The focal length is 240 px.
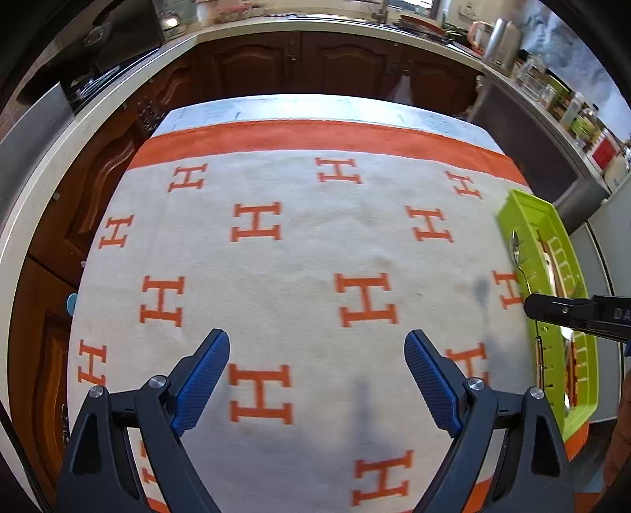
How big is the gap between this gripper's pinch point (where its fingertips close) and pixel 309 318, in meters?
0.05

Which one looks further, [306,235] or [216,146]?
[216,146]

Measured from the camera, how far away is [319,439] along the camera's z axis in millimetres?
141

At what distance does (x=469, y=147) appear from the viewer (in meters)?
0.32

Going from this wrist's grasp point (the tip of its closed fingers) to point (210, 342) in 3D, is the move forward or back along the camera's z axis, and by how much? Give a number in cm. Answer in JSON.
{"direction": "back", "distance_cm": 2.8}

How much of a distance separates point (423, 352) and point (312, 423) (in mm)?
102

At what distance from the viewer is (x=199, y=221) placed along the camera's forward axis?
0.21m

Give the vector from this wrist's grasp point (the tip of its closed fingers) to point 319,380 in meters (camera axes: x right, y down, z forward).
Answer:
(0.004, 0.046, 0.031)

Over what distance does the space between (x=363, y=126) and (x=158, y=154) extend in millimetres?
298

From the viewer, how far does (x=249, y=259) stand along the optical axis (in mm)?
200

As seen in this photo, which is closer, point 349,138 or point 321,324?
point 321,324

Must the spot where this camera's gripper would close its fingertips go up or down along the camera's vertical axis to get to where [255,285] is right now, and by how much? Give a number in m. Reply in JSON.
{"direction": "up", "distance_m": 0.020}

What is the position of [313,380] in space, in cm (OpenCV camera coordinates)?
(0.0, 8.1, 16.1)

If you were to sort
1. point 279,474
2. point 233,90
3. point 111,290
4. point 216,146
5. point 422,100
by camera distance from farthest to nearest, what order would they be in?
point 422,100, point 233,90, point 216,146, point 111,290, point 279,474

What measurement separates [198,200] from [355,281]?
6.99 inches

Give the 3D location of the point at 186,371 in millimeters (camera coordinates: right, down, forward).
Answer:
(-49, 41, 79)

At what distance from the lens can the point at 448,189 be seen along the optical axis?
258 millimetres

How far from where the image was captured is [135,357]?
0.506 feet

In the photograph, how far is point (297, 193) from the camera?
0.772 feet

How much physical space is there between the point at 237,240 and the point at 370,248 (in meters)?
0.12

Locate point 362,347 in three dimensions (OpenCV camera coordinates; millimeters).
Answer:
(37, 60, 174)

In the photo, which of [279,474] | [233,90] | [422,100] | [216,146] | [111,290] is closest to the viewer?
[279,474]

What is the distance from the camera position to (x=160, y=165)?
25.3 cm

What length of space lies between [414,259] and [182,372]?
0.659 feet

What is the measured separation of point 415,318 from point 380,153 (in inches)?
8.14

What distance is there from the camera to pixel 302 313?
7.20 inches

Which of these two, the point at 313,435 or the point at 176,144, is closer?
the point at 313,435
